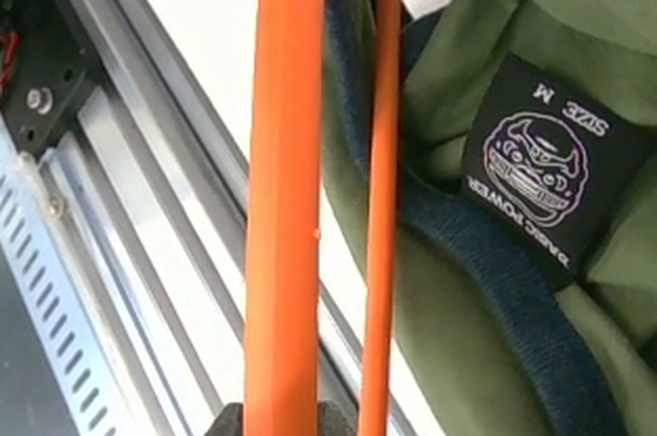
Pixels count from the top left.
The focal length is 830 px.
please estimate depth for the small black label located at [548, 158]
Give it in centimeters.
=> 18.4
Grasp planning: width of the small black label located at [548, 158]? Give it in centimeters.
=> 3.8
